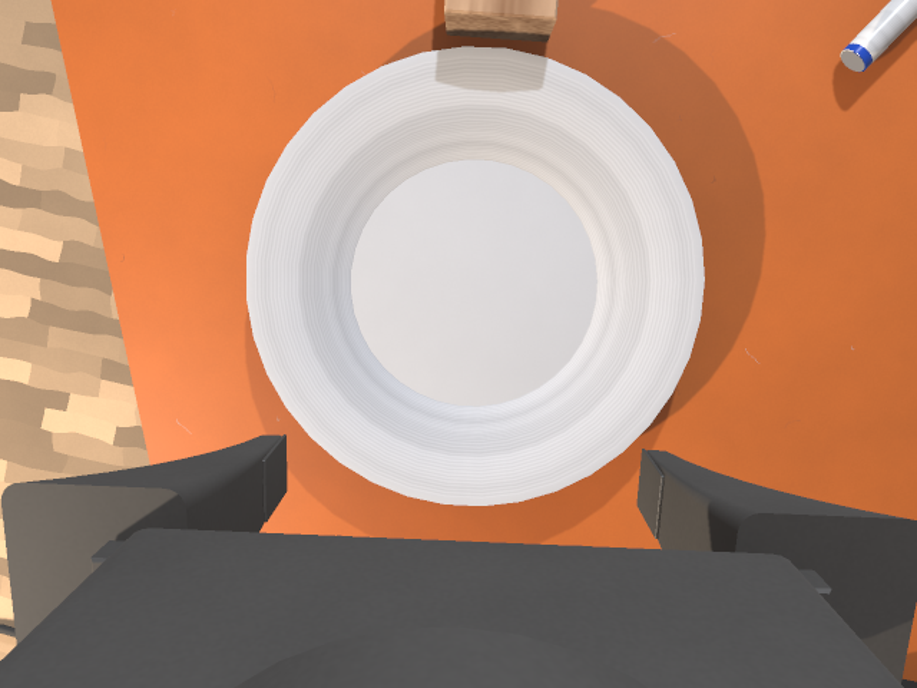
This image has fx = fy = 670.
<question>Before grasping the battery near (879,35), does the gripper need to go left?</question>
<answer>no</answer>
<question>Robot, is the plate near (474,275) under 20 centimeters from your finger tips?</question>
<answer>yes</answer>
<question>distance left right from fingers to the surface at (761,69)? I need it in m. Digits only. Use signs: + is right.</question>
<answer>0.107</answer>
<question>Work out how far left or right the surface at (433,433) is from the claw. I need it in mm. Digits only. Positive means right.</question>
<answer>-13</answer>
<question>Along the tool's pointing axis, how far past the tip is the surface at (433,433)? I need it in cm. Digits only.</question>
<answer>10.0</answer>
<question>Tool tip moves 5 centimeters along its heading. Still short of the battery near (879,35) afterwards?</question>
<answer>yes</answer>
